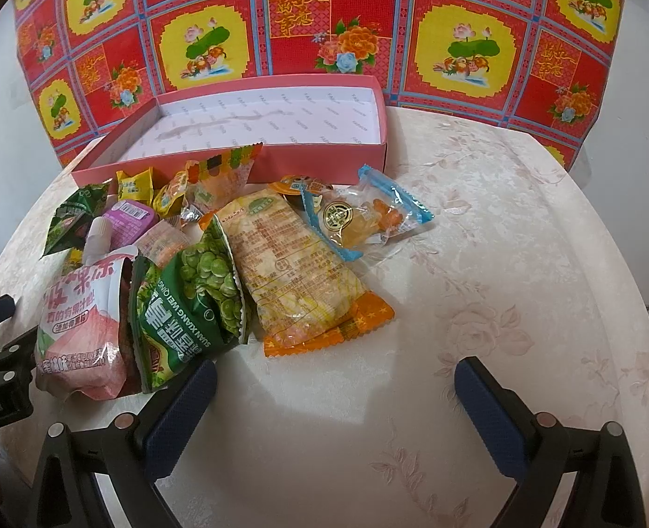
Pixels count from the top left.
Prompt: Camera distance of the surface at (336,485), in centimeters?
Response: About 8.4 centimeters.

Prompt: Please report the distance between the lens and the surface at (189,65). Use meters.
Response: About 0.256 meters.

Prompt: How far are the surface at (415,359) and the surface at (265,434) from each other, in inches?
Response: About 2.8 inches.

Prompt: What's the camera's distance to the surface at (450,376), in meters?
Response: About 0.108 meters.

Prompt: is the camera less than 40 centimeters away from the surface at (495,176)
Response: Yep.

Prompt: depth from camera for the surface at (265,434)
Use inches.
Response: About 3.8 inches.

